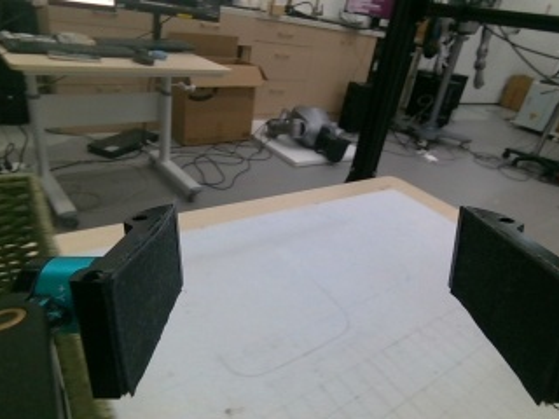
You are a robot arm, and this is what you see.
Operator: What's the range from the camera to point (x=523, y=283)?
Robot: 0.07m.
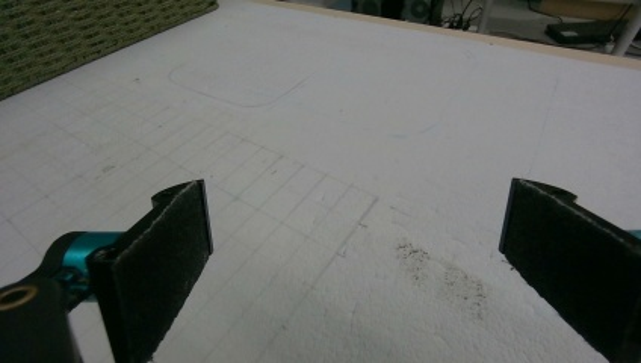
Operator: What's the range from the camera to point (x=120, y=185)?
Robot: 0.23m.
